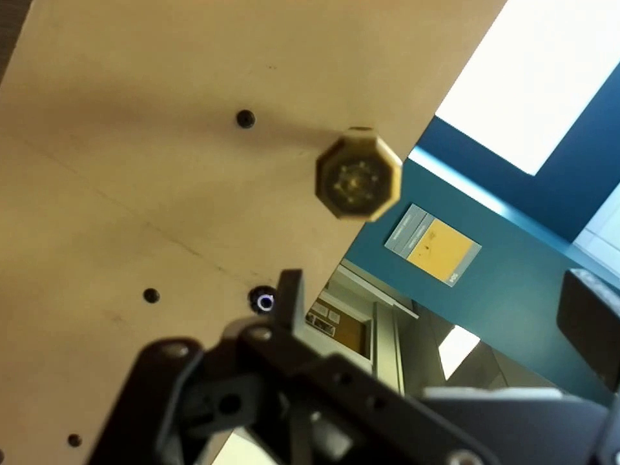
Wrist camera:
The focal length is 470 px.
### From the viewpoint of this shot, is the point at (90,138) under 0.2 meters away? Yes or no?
No

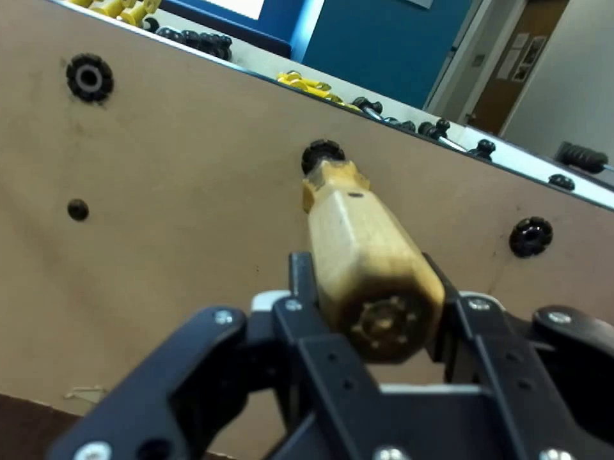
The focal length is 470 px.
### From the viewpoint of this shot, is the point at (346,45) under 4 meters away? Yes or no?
Yes

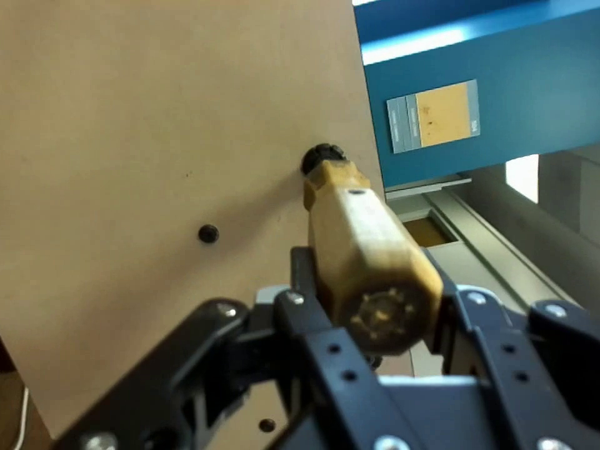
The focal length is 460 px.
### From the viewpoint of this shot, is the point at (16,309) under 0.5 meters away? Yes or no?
Yes

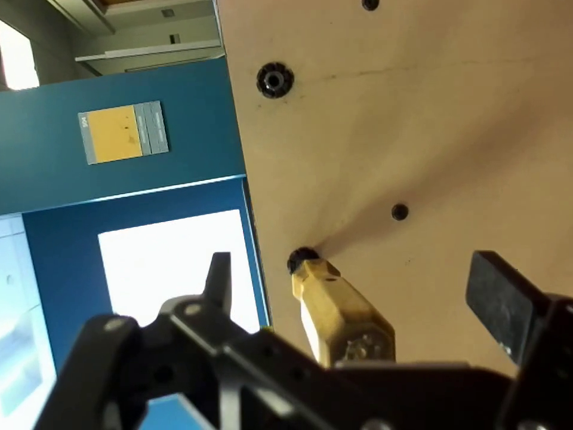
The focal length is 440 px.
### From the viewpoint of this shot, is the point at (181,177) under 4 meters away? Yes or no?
Yes

